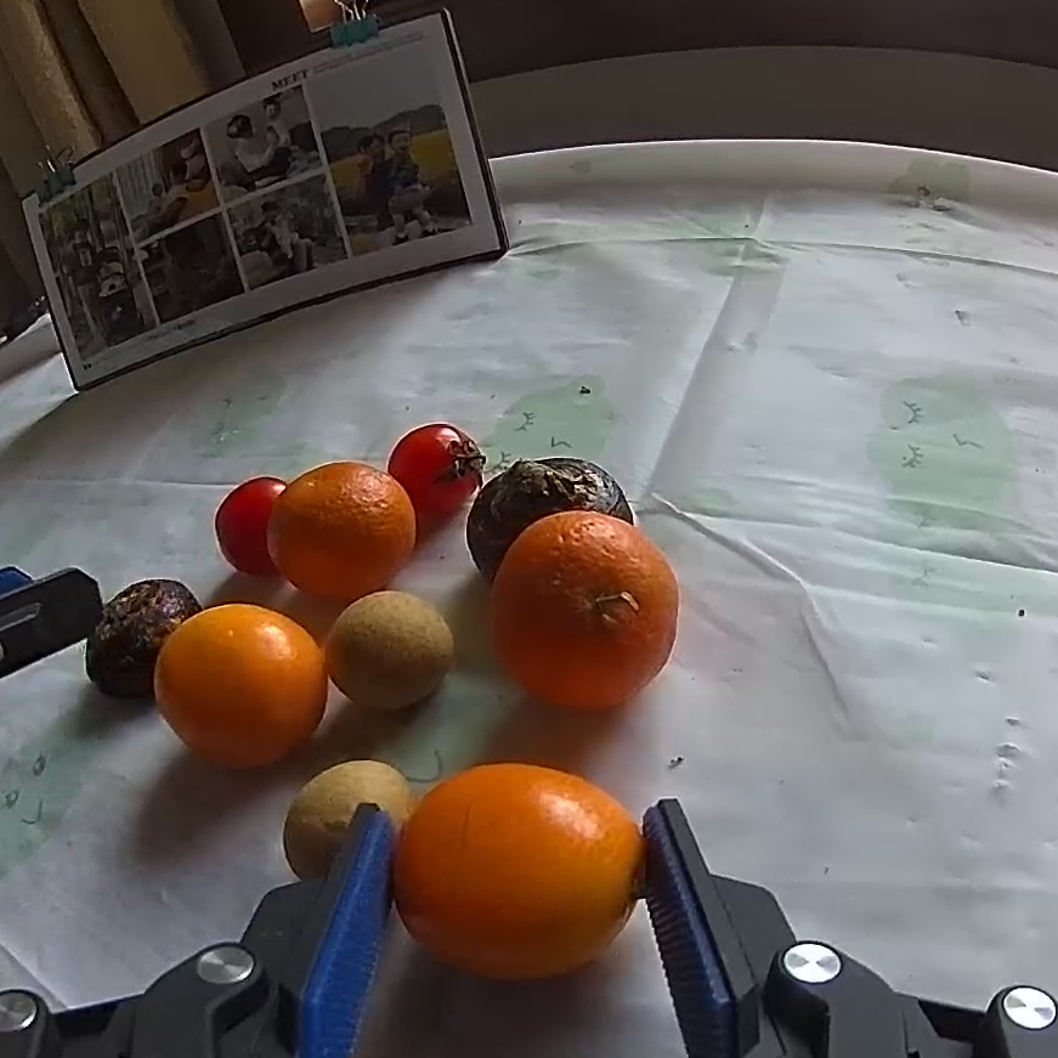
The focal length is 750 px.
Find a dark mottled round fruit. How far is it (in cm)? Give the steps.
Position in the image: (527, 490)
Edges: (467, 534), (611, 477)
Apparent size = √((611 − 467)² + (534 − 477)²) = 155 px
True size ≈ 3.8 cm
Depth = focal length × true size ÷ apparent size = 750 × 3.8 ÷ 155 = 18.4 cm
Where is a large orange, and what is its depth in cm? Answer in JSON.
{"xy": [514, 863], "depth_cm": 10.6}
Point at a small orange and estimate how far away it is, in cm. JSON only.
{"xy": [237, 677], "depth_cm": 15.3}
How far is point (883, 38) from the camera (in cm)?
42.8
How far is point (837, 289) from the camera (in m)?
0.251
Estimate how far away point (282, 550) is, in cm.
19.2
